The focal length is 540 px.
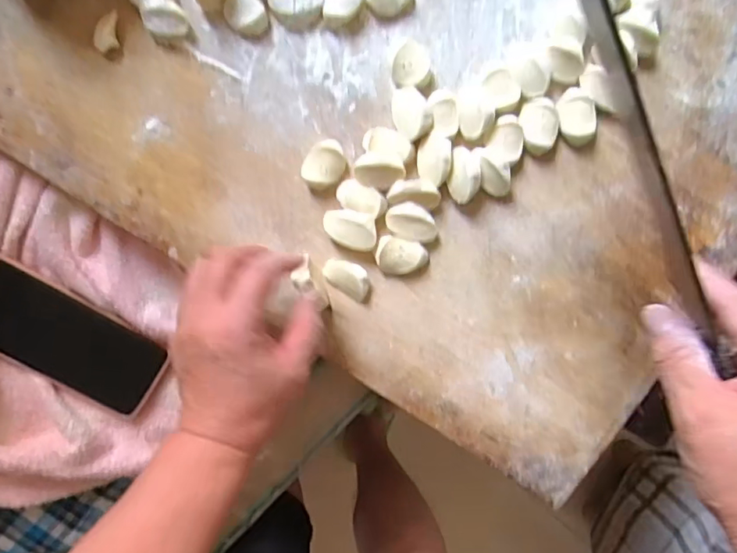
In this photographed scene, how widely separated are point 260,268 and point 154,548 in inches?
6.10

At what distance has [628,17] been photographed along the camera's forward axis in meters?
0.363

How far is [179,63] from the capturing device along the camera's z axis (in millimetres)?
392

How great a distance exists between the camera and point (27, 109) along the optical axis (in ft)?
1.308

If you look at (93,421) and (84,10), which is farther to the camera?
(93,421)

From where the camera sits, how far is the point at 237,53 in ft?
1.277

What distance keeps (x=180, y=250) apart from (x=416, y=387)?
20.3cm

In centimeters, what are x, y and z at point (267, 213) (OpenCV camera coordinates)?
(-7.4, -4.6, 40.0)

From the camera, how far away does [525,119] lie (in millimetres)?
378

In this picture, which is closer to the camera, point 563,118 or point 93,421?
point 563,118

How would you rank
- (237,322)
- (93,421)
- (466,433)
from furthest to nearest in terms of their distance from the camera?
(93,421), (466,433), (237,322)

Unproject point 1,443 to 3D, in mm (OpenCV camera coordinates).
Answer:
(-300, 136, 444)

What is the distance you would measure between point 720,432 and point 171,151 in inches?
14.84

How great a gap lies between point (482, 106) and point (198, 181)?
209mm

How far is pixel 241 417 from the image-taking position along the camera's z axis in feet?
1.013

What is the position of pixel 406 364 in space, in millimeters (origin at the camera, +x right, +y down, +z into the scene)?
(28, 66, 407)

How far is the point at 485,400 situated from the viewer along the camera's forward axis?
407 millimetres

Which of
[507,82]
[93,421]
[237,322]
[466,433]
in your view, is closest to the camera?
[237,322]

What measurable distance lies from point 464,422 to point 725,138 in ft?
0.907

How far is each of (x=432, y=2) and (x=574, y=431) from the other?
33.1 centimetres

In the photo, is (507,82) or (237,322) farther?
(507,82)

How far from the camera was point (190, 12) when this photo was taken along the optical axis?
15.24 inches

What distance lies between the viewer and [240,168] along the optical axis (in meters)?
0.397
